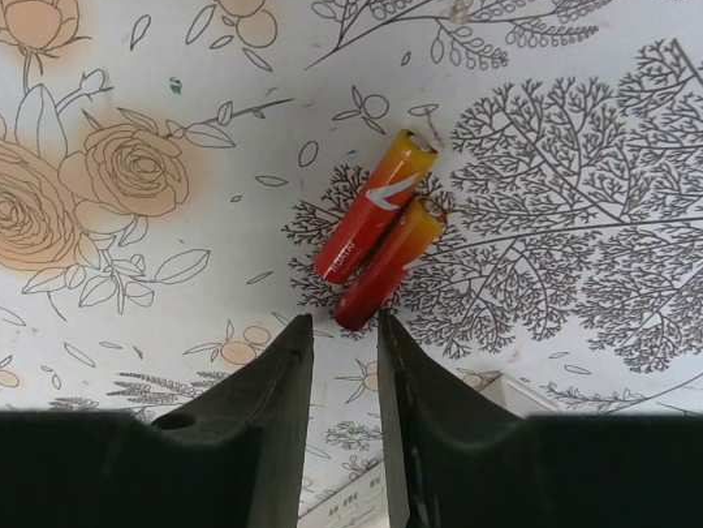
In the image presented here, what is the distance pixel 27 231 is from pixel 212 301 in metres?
0.055

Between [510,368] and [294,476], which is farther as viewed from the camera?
[510,368]

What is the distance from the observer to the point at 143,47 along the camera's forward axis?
0.364ft

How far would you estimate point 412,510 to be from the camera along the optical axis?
0.077m

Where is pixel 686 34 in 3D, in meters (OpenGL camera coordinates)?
(0.069, 0.047, -0.103)

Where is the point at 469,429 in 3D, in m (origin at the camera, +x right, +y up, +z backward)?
(0.016, -0.023, -0.071)

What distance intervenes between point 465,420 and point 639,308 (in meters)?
0.098

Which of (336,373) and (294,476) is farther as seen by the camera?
(336,373)

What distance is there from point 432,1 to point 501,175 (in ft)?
0.142

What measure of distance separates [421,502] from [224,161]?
0.298ft

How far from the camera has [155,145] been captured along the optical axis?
12.5 cm

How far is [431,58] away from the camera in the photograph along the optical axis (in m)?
0.109

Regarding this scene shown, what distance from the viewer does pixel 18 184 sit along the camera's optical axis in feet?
0.437

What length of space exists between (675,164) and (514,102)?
0.140 feet

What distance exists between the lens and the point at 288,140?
0.400 ft

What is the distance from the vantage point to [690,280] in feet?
0.460

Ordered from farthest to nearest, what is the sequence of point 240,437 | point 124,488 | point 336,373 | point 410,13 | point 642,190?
point 336,373 → point 642,190 → point 410,13 → point 240,437 → point 124,488

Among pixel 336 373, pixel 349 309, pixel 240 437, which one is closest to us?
pixel 240 437

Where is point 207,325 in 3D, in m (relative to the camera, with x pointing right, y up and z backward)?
(-0.045, -0.019, -0.160)

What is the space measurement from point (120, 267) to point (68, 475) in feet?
0.419

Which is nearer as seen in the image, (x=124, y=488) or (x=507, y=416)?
(x=124, y=488)

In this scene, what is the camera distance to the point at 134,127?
12.2 centimetres

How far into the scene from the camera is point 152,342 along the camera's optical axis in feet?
0.544
